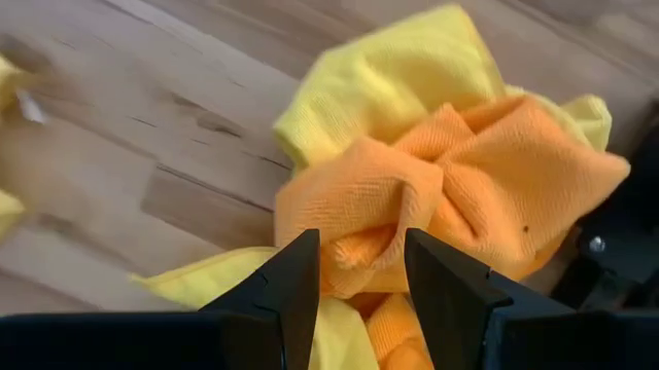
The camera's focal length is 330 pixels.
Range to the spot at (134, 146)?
That's 23.2 cm.
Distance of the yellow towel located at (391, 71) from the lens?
Roughly 19.1 cm.
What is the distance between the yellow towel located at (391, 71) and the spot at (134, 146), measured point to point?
The distance is about 18.1 cm.
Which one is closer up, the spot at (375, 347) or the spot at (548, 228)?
The spot at (548, 228).
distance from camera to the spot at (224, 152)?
23.3 cm.
